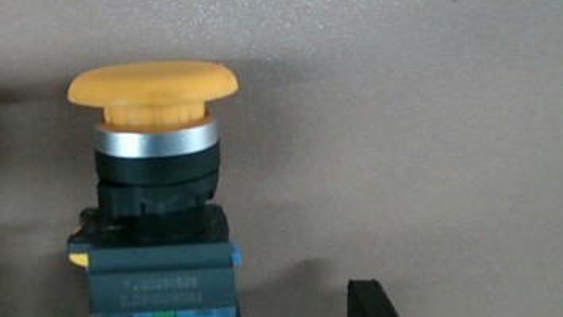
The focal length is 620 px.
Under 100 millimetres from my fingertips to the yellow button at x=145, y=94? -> Yep
